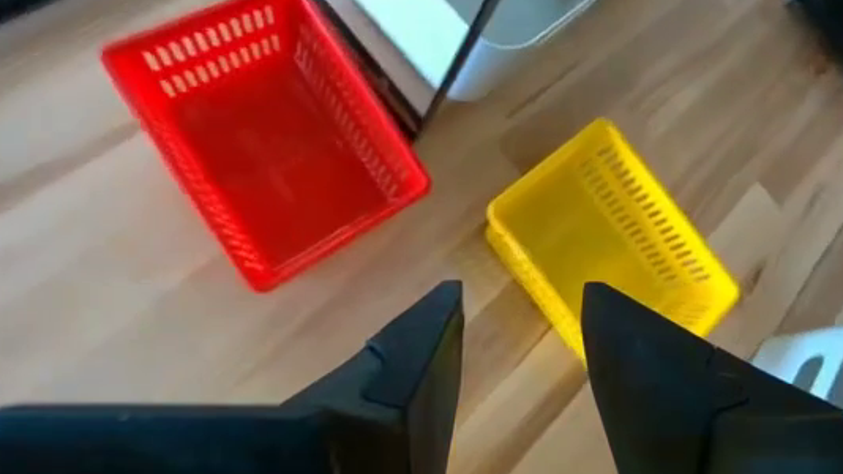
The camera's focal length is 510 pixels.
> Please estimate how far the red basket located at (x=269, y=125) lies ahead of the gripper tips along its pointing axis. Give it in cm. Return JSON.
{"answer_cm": 23.3}
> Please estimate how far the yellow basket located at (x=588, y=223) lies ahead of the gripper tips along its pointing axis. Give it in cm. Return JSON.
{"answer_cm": 26.4}
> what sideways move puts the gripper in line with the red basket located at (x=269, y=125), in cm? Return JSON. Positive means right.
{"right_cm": -15.1}
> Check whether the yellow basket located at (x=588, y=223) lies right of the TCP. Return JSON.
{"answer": true}
